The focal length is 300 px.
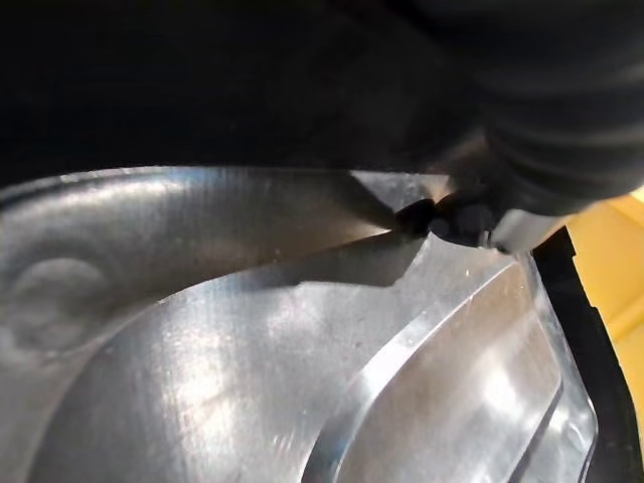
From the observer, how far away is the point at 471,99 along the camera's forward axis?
68 mm

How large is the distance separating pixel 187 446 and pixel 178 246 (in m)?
0.042

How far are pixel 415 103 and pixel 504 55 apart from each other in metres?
0.030

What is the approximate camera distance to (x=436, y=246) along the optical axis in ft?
0.399

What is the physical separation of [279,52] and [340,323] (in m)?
0.070

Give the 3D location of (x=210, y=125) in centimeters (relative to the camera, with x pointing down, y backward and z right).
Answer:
(-2.5, -5.9, -2.4)

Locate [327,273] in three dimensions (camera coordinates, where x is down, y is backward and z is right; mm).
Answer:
(6, -93, -2)

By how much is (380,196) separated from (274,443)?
0.073 meters

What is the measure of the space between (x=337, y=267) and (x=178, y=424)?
5.6cm

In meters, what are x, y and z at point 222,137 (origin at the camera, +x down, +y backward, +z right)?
(-0.024, -0.063, -0.023)

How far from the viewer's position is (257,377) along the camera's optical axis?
0.075 m

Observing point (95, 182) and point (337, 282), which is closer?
point (95, 182)

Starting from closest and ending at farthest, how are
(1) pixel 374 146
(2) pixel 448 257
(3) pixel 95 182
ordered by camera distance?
(3) pixel 95 182, (1) pixel 374 146, (2) pixel 448 257

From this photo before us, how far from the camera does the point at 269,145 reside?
69 mm

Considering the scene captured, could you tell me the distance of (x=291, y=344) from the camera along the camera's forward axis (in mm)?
82

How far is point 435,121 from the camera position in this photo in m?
0.075

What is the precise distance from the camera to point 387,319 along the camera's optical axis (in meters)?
0.104

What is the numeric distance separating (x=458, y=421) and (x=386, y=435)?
0.041 m

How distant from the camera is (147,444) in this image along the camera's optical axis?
2.37 inches

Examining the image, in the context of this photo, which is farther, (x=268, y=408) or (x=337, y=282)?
(x=337, y=282)

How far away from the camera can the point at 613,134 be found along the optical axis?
0.041 metres

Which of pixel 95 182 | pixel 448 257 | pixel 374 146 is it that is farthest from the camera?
pixel 448 257
